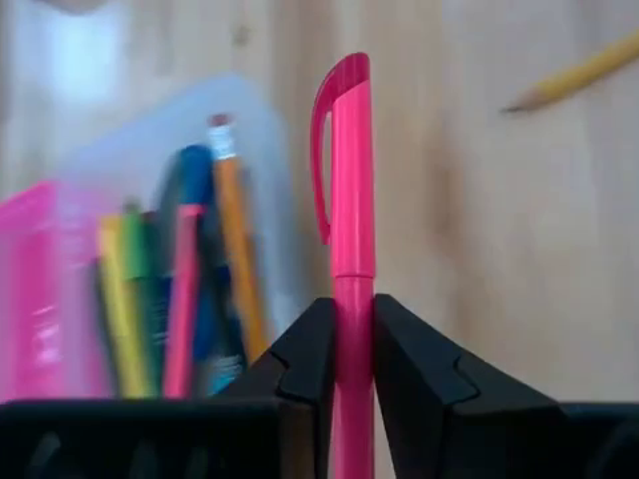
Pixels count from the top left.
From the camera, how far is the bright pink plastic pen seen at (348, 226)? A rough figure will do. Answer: That's 10 centimeters.
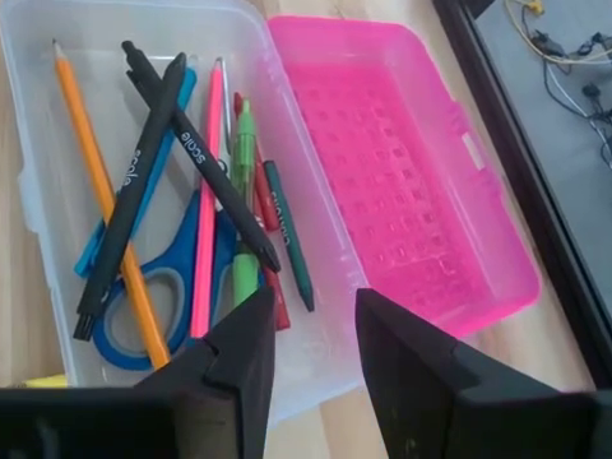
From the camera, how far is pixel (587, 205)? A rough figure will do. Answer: That's 211 centimeters.
